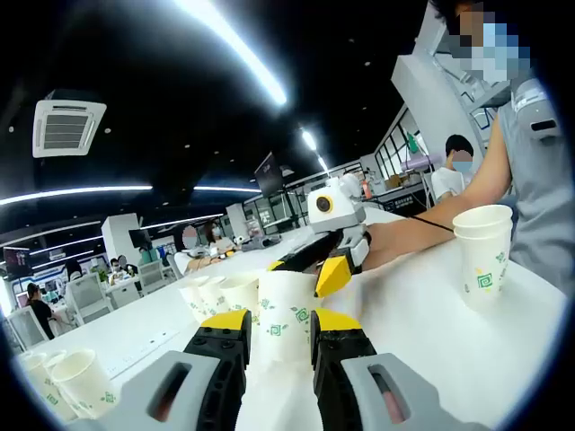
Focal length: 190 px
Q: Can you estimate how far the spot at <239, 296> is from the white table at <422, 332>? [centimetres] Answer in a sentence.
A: The distance of the white table at <422, 332> from the spot at <239, 296> is about 21.7 centimetres.
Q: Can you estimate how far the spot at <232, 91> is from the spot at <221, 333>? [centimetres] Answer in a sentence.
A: The distance of the spot at <221, 333> from the spot at <232, 91> is about 290.3 centimetres.
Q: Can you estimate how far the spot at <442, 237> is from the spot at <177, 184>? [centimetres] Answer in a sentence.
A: The distance of the spot at <177, 184> from the spot at <442, 237> is about 530.8 centimetres.
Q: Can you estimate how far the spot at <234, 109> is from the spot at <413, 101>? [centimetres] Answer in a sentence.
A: The distance of the spot at <413, 101> from the spot at <234, 109> is about 286.6 centimetres.
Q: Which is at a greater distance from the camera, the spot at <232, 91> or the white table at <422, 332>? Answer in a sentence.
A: Of the two, the spot at <232, 91> and the white table at <422, 332>, the farther is the spot at <232, 91>.
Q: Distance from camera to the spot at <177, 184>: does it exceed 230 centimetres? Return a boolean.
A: true
